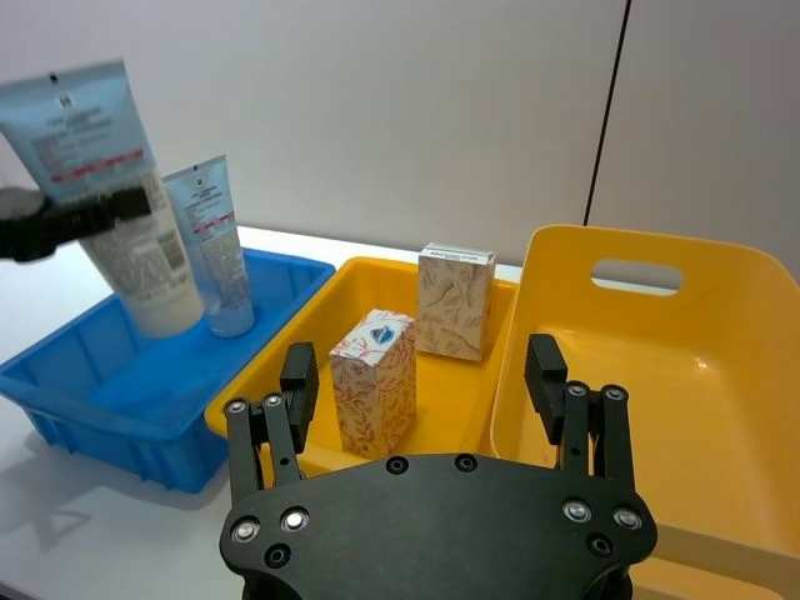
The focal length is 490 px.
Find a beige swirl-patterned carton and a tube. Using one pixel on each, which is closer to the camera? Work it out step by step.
Beige swirl-patterned carton: pixel (373, 363), depth ≈ 31.7 cm
Tube: pixel (198, 188), depth ≈ 43.6 cm
Compare the depths: 31.7 < 43.6
Closer: beige swirl-patterned carton
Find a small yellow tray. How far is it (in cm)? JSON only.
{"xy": [454, 388], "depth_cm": 44.2}
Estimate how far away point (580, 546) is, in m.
0.100
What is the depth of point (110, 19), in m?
0.636
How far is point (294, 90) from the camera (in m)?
0.611
